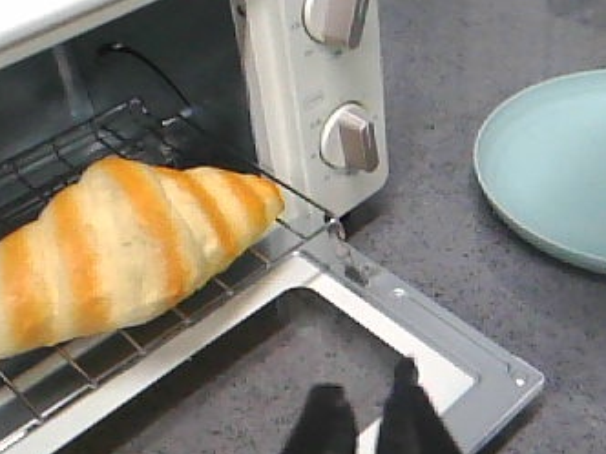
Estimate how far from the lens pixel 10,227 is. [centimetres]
52.3 cm
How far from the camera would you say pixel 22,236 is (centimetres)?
37.3 cm
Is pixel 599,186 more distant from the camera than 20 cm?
Yes
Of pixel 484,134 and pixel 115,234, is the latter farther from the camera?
No
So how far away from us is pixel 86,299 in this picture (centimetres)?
36.3 cm
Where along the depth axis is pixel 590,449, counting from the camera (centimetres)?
39.7 cm
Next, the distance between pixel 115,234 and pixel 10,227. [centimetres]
18.1 cm
